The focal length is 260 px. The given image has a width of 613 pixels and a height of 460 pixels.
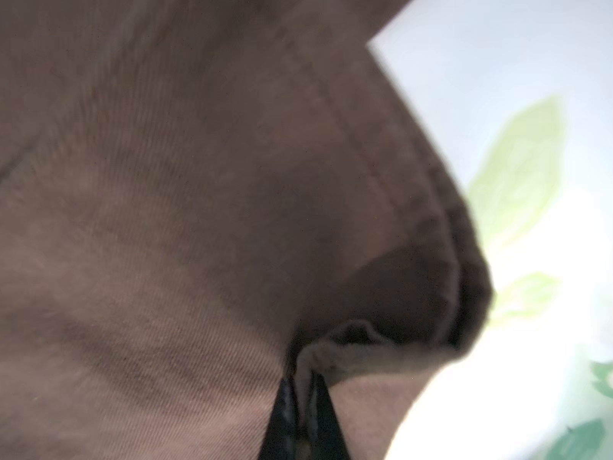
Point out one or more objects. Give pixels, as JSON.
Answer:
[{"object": "hem", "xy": [343, 350]}]

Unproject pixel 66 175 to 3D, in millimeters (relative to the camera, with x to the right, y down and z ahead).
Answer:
(-78, -16, 82)

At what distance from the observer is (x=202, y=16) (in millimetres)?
73

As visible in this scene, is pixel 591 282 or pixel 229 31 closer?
pixel 229 31

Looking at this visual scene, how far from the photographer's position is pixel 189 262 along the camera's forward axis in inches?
3.70

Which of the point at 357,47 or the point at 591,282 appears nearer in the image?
the point at 357,47

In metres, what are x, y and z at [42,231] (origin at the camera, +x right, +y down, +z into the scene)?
(-0.089, 0.000, 0.084)

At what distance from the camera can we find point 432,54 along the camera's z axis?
0.08 metres

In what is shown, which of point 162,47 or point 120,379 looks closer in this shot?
point 162,47

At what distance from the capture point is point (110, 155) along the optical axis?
8.1 centimetres

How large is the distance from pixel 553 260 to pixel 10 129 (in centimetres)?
19.2

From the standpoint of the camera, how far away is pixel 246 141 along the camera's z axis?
0.278 feet

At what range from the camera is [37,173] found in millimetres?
81

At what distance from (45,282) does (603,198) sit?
0.657 feet

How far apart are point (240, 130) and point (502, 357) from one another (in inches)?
5.42

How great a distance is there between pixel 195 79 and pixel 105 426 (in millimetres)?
126

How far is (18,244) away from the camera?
0.08 m

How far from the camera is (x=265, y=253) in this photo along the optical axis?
0.311 feet
